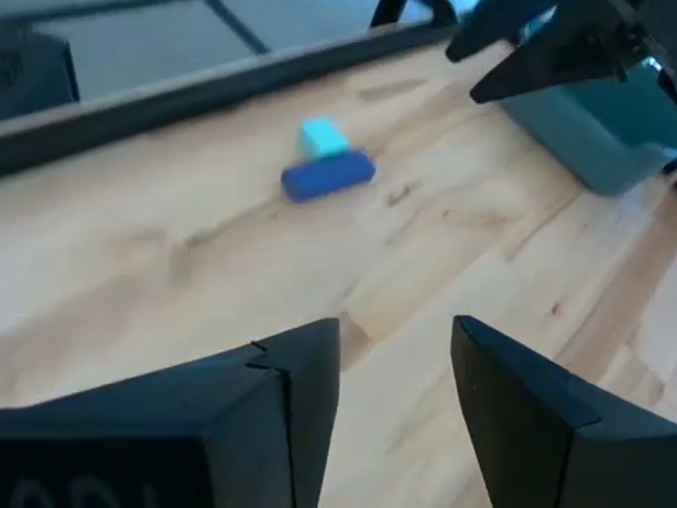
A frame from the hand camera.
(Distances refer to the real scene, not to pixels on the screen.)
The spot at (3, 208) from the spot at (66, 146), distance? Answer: 5.8 cm
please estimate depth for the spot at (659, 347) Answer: 37.2 cm
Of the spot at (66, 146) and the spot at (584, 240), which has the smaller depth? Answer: The spot at (66, 146)
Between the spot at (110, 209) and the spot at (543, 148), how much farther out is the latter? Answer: 18.8 cm
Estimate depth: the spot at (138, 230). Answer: 29.5 cm
